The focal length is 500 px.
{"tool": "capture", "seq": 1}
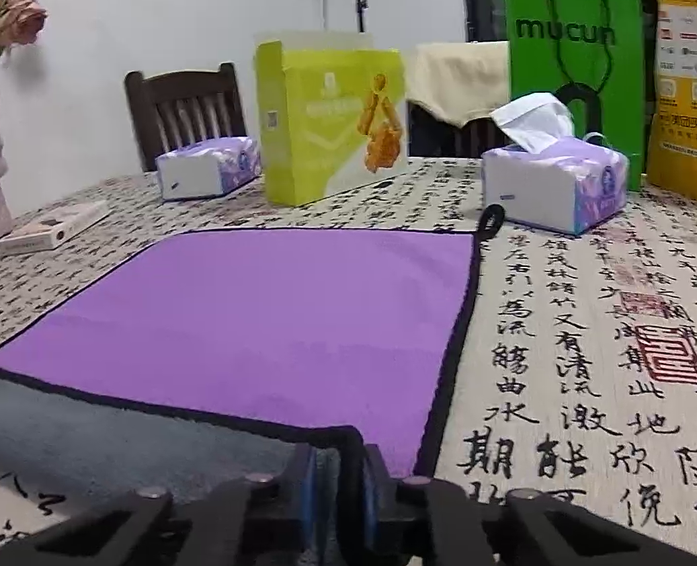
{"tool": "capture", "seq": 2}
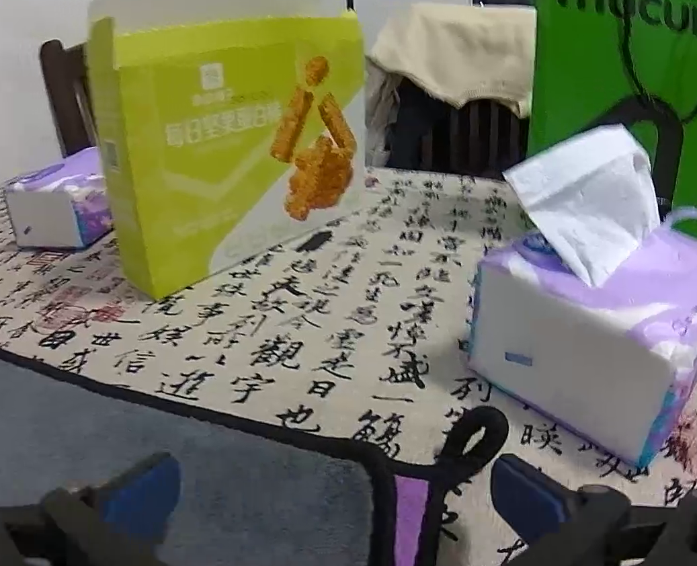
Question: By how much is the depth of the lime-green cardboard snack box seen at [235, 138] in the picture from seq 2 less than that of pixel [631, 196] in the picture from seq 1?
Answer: 21.1 centimeters

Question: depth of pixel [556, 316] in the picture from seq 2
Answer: 18.2 centimeters

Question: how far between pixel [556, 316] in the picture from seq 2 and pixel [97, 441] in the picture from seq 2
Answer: 19.2 centimeters

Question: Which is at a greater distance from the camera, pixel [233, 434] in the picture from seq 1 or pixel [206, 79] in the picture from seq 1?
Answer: pixel [206, 79] in the picture from seq 1

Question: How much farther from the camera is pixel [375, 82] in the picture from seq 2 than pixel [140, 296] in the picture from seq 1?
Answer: 81.3 centimeters

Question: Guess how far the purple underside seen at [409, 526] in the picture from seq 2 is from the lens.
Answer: 15.4 centimeters

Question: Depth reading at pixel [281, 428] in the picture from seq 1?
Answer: 16.2 centimeters

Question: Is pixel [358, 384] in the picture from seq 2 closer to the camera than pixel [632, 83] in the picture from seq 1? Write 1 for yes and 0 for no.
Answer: 1

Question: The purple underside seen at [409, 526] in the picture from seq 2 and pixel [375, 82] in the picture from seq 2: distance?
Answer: 114.1 centimeters

